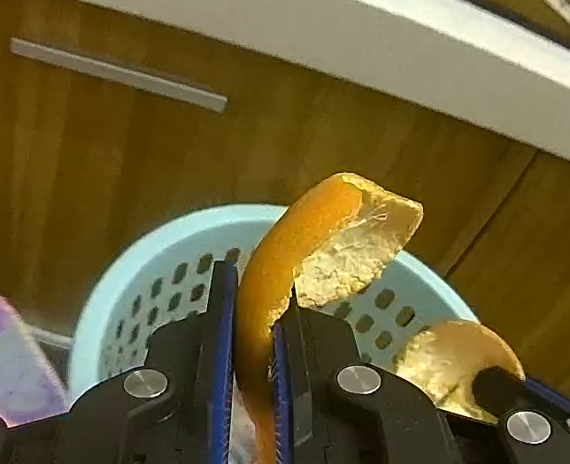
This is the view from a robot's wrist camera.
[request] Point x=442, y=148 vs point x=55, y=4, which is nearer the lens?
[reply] point x=55, y=4
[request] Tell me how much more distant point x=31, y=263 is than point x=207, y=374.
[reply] 14.6 inches
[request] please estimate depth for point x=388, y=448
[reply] 2.6 inches
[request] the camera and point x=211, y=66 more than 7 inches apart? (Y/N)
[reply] Y
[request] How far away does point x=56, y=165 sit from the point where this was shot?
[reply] 14.9 inches
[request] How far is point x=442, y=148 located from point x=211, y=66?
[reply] 6.6 inches
